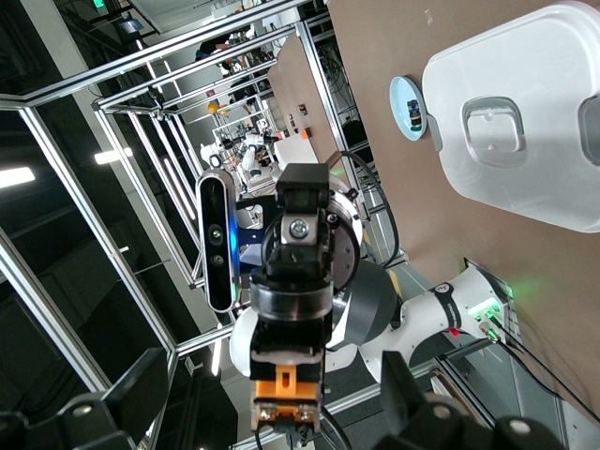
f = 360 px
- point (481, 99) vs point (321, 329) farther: point (481, 99)
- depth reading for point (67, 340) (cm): 101.3
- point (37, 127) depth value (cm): 130.0
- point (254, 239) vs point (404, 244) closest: point (254, 239)
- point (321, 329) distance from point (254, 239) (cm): 10.8
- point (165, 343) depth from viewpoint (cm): 166.2
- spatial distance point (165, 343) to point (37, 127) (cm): 102.3
